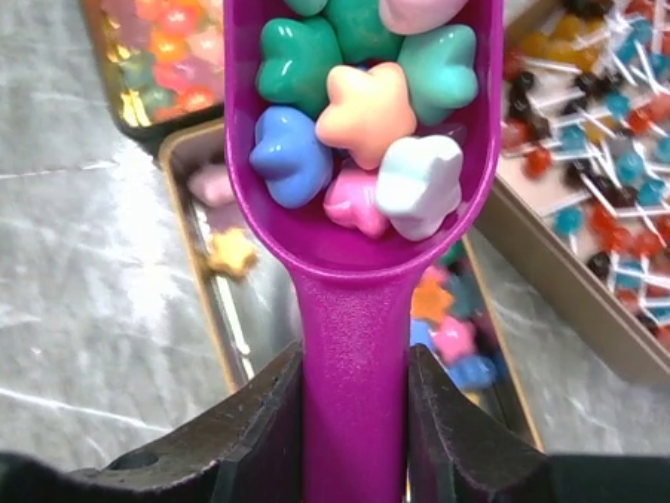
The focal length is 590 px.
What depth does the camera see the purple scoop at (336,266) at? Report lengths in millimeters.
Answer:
118
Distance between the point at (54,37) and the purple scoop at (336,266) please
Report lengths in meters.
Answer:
0.288
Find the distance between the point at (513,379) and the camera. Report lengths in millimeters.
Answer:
249
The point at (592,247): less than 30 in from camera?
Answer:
Yes
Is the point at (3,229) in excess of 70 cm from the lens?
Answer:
No
